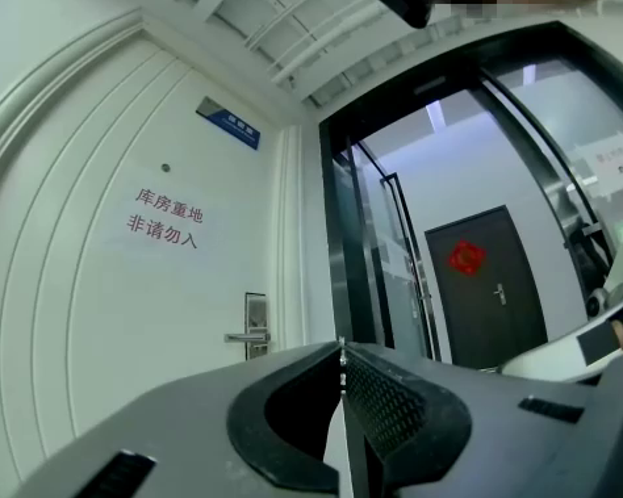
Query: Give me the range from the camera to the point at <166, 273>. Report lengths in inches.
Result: The camera is 16.9 inches from the point at <166, 273>.
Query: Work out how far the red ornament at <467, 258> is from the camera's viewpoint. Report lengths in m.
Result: Its depth is about 2.549 metres.
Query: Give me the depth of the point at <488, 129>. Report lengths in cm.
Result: Looks like 257.1 centimetres.
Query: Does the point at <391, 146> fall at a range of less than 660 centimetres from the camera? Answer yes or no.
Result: yes
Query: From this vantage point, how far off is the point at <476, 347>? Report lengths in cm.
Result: Around 214.6 centimetres.
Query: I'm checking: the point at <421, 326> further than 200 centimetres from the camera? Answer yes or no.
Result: no
